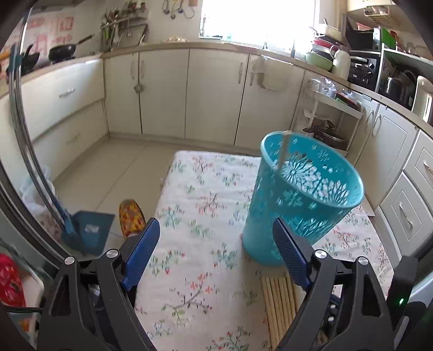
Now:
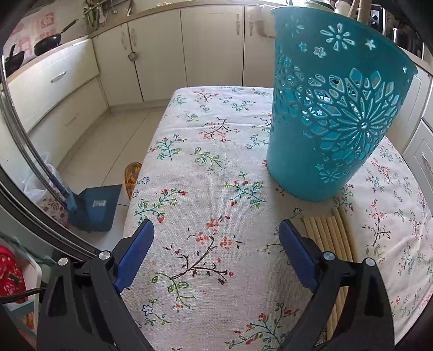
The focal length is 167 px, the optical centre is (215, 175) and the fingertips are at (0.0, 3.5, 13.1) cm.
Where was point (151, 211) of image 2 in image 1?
[161, 265]
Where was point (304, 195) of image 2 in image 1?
[264, 261]
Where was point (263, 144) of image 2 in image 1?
[242, 220]
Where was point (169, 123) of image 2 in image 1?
[171, 192]
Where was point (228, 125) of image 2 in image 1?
[218, 200]
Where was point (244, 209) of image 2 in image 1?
[222, 269]
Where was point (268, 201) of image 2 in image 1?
[238, 265]
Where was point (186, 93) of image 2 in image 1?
[186, 159]
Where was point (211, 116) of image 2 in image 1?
[205, 189]
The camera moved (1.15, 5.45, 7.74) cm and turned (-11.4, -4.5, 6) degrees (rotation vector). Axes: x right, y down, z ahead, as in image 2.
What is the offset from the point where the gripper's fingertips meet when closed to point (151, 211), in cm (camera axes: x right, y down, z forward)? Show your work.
In image 1: (161, 265)
Lens distortion: too large to triangulate
Depth by eye ≈ 14.2 cm
Right of the camera ≈ -5.8 cm
Down from the camera ≈ 3.3 cm
Offset = (right, down, depth) − fingertips = (-5.8, 3.3, 14.2) − (0.0, 3.5, 13.1) = (-5.8, -0.2, 1.1) cm
Between the fingers? no
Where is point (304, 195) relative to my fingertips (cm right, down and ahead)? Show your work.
In image 1: (264, 261)
Lens distortion: too large to triangulate
Depth by eye ≈ 14.3 cm
Right of the camera ≈ 8.6 cm
Down from the camera ≈ 1.9 cm
Offset = (right, down, depth) − fingertips = (8.6, 1.9, 14.3) − (0.0, 3.5, 13.1) = (8.6, -1.6, 1.2) cm
Between the fingers? no
